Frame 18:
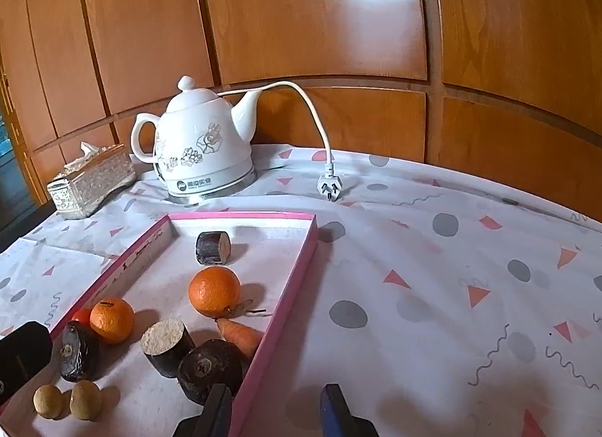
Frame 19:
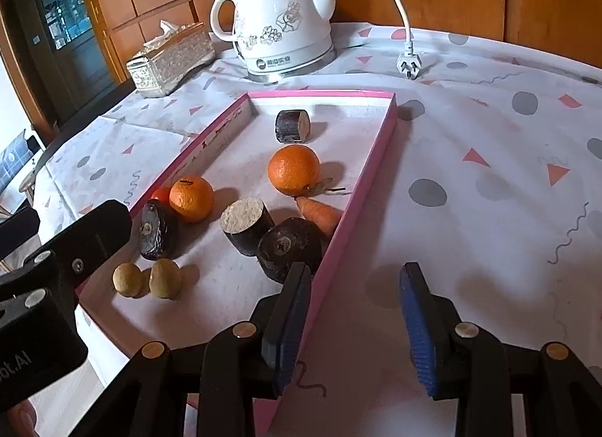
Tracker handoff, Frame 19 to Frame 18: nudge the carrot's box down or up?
down

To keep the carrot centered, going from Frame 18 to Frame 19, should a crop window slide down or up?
up

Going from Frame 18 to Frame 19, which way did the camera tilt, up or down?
down

